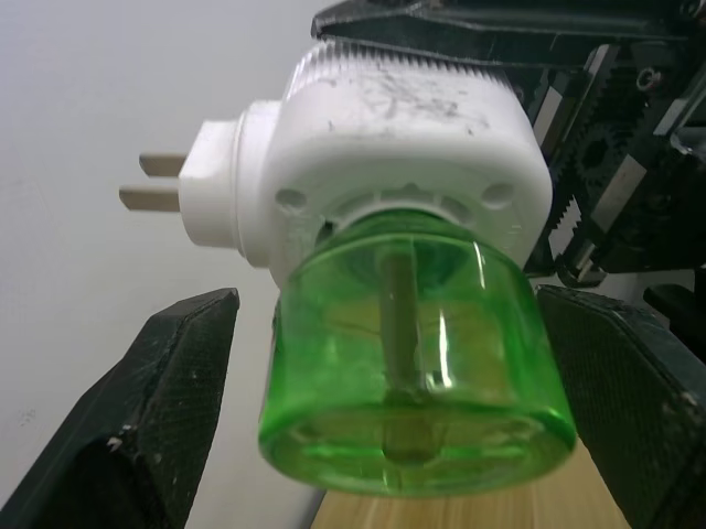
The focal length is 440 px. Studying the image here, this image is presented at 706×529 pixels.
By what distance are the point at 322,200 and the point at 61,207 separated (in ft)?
0.643

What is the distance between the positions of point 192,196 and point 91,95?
20.2cm

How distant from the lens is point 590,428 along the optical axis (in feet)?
0.253

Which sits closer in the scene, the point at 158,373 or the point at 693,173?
the point at 158,373

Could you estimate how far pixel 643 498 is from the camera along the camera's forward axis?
0.213ft

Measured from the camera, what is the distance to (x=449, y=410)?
6.6 cm

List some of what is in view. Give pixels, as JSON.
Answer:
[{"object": "green liquid bottle", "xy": [414, 353]}]

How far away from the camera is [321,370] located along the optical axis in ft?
0.219

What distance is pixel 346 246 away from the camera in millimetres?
72

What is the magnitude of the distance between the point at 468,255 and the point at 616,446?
0.040 meters

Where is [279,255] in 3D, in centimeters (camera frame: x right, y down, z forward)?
(-1.5, -0.2, 9.0)

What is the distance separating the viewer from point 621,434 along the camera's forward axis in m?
0.070

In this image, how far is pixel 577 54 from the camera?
0.277 feet

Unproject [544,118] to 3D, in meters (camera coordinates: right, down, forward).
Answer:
(0.043, -0.033, 0.097)

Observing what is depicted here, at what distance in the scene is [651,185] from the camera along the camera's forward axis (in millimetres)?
95
